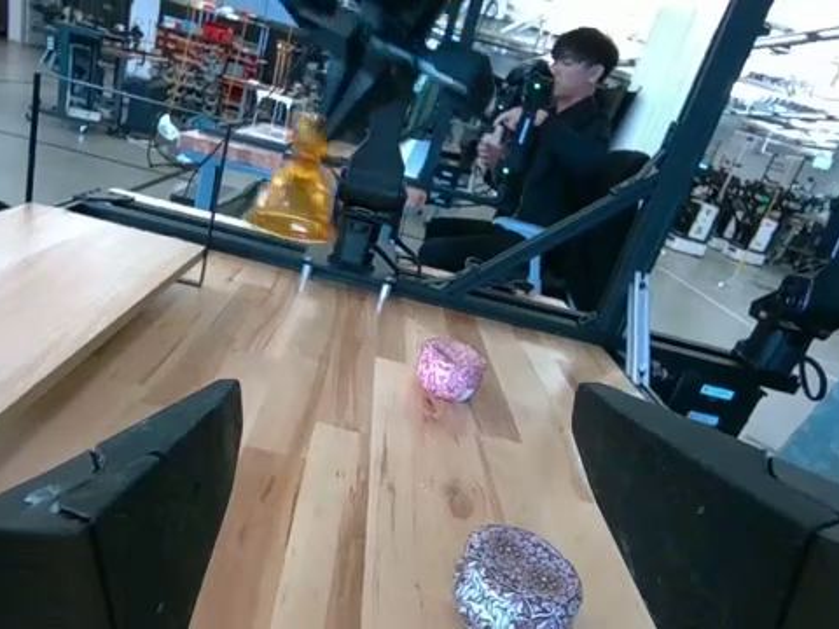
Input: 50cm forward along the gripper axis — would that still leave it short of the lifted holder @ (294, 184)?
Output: No.
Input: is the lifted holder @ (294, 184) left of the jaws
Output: Yes.
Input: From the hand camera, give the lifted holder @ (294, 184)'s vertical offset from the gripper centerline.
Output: Around 0.8cm up, I think.
